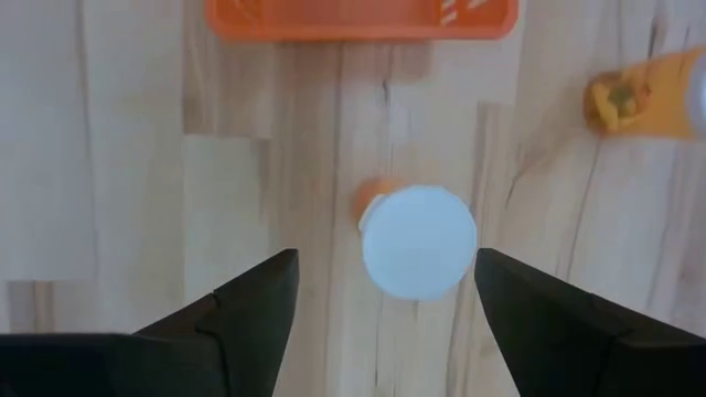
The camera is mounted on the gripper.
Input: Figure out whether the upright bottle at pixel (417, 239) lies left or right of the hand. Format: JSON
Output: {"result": "right"}
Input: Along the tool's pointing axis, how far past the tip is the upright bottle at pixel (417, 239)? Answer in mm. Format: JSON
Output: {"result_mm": 24}
